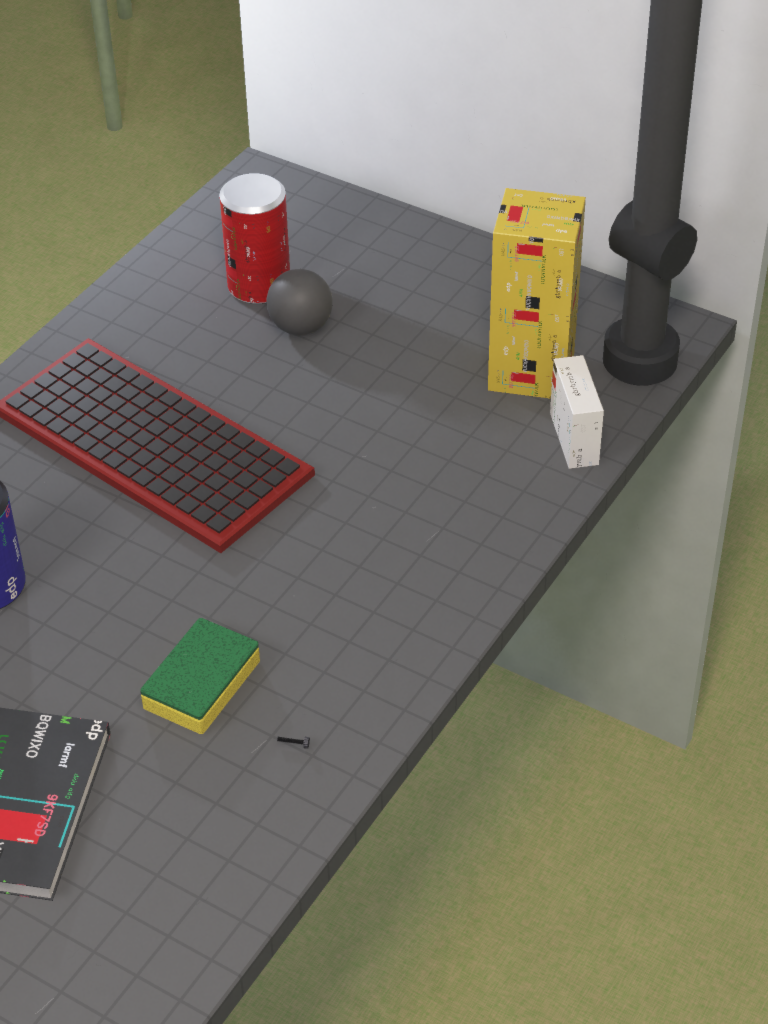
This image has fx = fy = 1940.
lens-to-keyboard at pixel column 155, row 444 distance (feet) = 6.0
depth reading for the box at pixel column 534, row 289 (feet) = 5.9
depth to the ball at pixel column 299, row 302 (feet) = 6.3
camera distance difference the spot at pixel column 606, row 1011 vs the spot at pixel column 238, row 712 (feet) = 2.0
the can at pixel column 254, row 235 depth (feet) = 6.4
